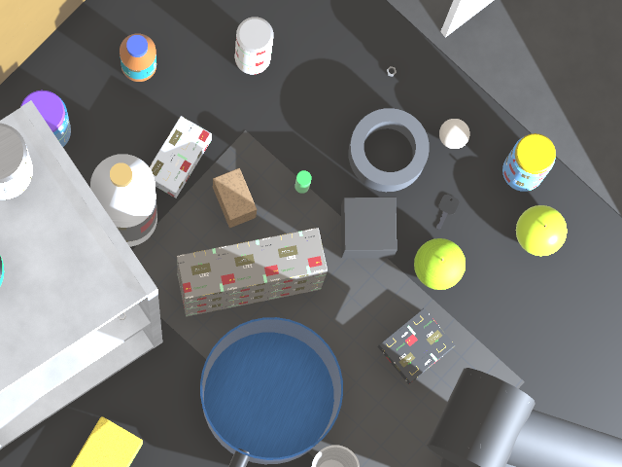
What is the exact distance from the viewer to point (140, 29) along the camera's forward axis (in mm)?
3401

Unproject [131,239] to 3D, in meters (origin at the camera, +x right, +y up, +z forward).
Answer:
(-0.257, -0.009, 3.288)

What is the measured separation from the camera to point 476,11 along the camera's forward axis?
167.34 inches

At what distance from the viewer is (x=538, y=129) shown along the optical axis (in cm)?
424.5

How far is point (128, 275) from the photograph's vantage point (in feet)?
9.258

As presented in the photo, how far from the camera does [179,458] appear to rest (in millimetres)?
3292

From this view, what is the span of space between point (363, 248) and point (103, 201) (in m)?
0.408

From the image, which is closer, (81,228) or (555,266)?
(81,228)

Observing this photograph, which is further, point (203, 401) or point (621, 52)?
point (621, 52)

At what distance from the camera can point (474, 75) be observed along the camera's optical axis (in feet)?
13.969

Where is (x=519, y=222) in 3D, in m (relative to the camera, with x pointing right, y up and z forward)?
(0.303, 0.016, 3.331)

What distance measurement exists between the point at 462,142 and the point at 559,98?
3.077 feet

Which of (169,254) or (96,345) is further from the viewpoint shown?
(169,254)

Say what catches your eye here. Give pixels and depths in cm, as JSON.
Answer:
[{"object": "bottle", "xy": [138, 57], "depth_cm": 329.4}, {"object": "box", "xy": [179, 156], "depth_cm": 332.9}]

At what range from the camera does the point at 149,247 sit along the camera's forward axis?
3342mm

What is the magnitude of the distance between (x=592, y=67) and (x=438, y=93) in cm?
93.3

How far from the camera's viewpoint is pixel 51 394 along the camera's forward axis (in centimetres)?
328.3

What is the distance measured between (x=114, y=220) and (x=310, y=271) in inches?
11.00
